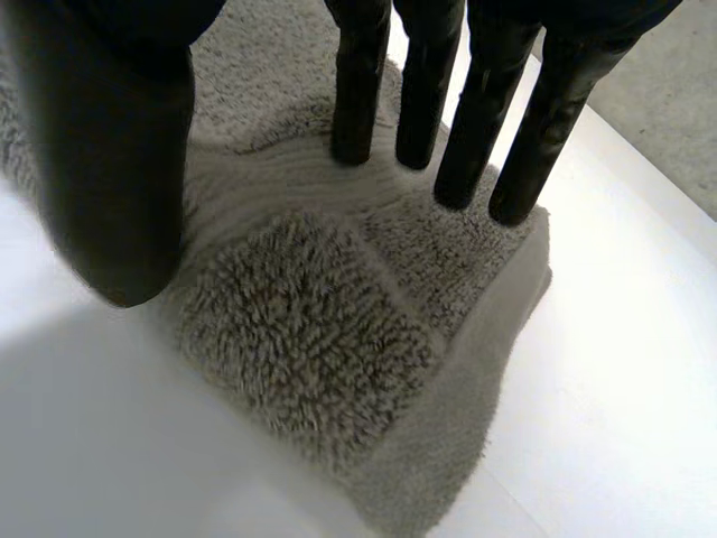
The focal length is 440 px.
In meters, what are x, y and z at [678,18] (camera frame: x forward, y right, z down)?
(0.475, 0.351, -0.268)

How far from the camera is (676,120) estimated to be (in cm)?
51.1

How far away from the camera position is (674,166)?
0.530 m

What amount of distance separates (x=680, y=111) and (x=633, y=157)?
0.239 ft

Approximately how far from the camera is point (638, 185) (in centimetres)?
45.9

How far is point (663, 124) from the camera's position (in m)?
0.519

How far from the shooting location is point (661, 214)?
0.440 meters

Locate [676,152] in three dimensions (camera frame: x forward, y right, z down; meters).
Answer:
(0.524, 0.385, -0.135)

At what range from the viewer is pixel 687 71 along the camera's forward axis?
48.8cm

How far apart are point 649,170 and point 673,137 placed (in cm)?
5.7

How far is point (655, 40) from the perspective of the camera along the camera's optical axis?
0.493 metres

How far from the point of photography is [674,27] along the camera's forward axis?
1.573ft

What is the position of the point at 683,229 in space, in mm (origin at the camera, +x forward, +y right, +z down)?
(441, 332, -36)

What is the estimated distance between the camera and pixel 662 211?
44.7 cm

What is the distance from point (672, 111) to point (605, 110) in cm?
7.0
